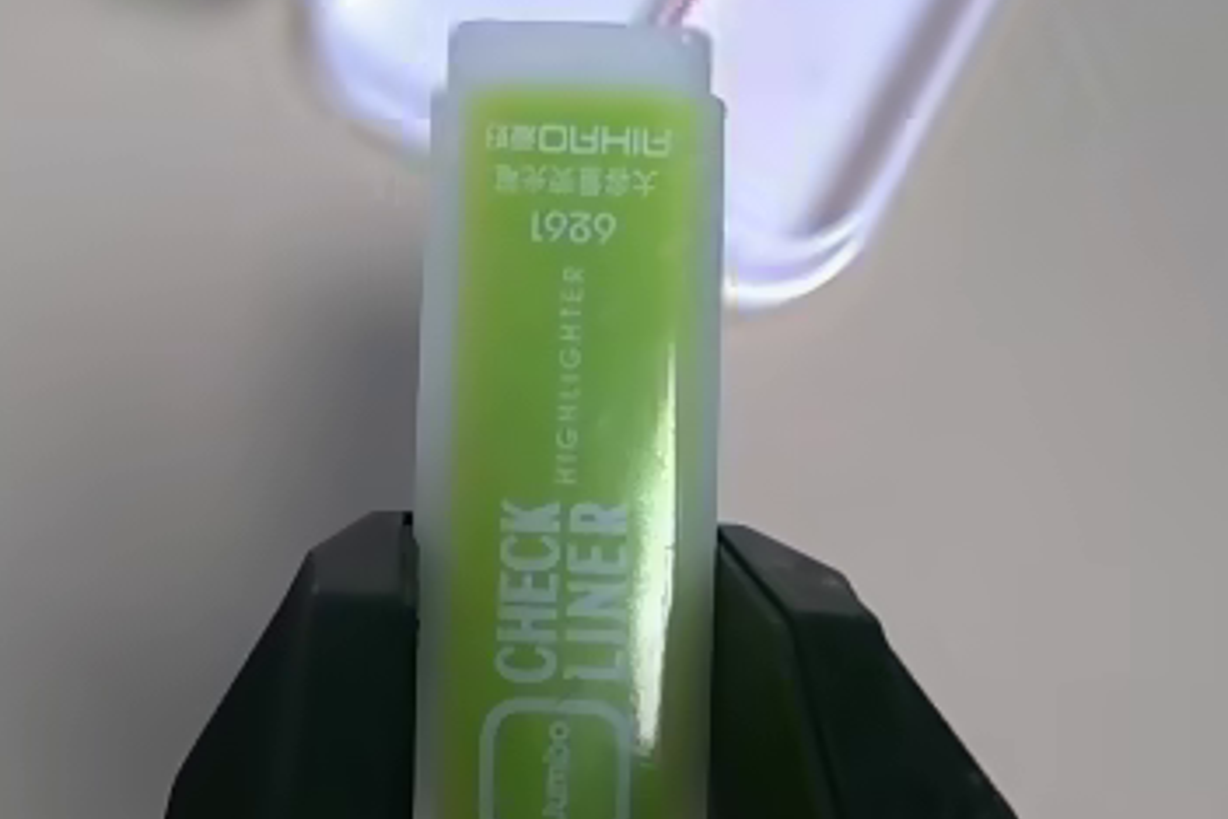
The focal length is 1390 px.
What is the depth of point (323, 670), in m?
0.093
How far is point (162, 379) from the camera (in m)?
0.188
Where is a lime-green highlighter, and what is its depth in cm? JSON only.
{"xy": [572, 344], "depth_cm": 10.9}
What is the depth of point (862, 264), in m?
0.197
